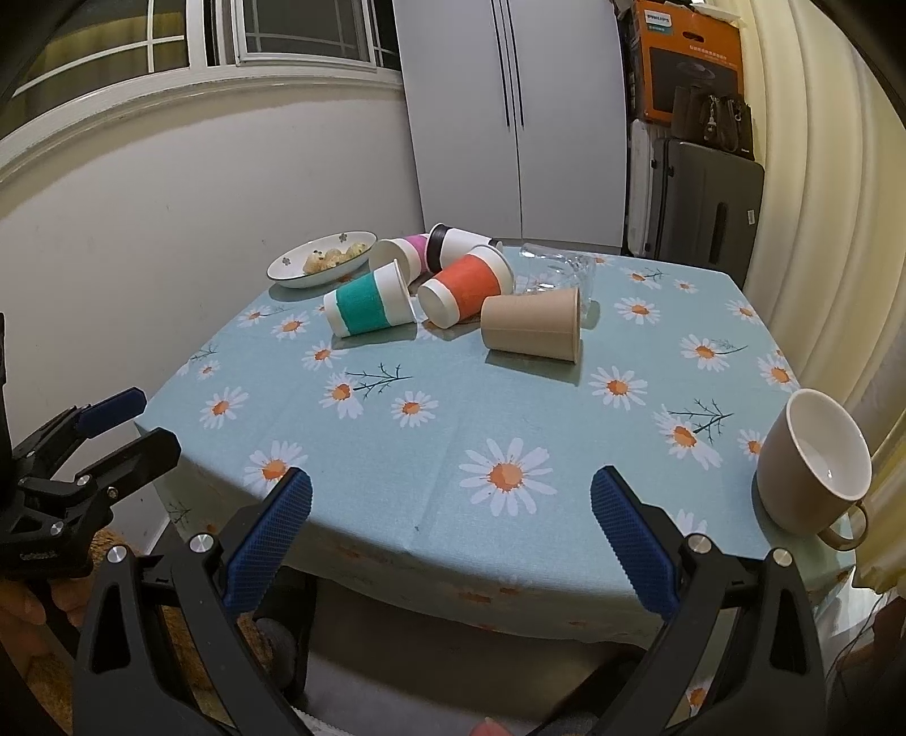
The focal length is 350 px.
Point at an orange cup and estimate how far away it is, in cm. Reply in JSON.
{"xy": [466, 285], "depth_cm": 35.4}
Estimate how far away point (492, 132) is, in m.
1.28
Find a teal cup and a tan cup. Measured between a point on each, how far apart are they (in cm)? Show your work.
Teal cup: pixel (370, 306), depth ≈ 35.6 cm
Tan cup: pixel (531, 332), depth ≈ 29.2 cm
Difference in the image plane ≈ 15.8 cm
Depth difference = 35.6 - 29.2 = 6.4 cm
Total distance = sqrt(difference in the image plane^2 + depth difference^2) = sqrt(15.8^2 + 6.4^2) = 17.0 cm
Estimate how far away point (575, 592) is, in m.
0.17
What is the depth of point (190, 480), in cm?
30.0
